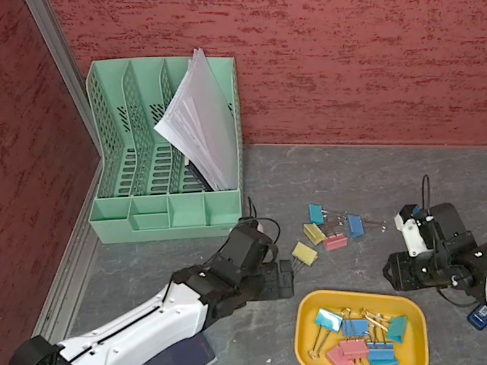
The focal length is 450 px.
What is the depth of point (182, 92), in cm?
93.3
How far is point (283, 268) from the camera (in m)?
0.795
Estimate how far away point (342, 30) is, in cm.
99.5
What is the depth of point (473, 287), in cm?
60.9
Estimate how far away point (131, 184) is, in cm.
103.5
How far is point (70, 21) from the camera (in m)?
0.983
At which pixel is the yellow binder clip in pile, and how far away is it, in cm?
(312, 232), 104.0 cm
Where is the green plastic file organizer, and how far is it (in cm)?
(166, 129), 89.8 cm
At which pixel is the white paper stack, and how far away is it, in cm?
(201, 122), 96.1 cm
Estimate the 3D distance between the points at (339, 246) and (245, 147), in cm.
40.1
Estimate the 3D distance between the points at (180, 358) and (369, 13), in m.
0.808
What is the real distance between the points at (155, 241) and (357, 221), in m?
0.473
